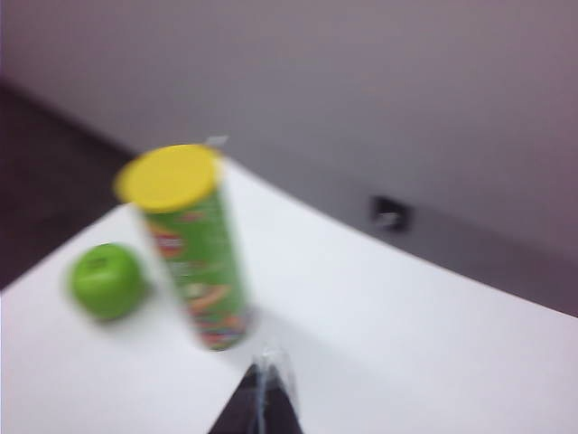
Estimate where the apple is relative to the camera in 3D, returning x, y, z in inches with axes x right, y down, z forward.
(-7.5, 2.8, 16.6)
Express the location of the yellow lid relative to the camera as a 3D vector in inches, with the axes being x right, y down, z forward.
(-3.7, -1.1, 11.9)
